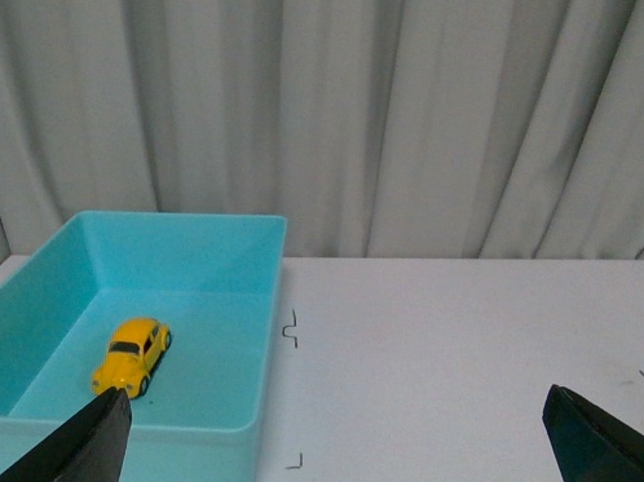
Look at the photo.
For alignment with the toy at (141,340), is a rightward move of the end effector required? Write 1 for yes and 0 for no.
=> 0
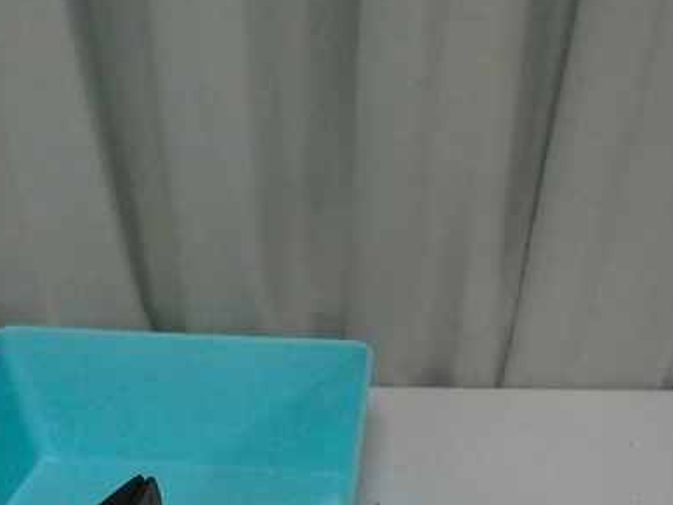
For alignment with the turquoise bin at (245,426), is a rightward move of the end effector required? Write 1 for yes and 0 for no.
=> 0
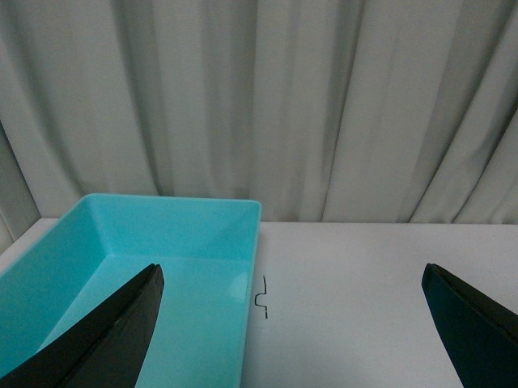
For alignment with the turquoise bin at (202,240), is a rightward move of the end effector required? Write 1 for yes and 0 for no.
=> 0
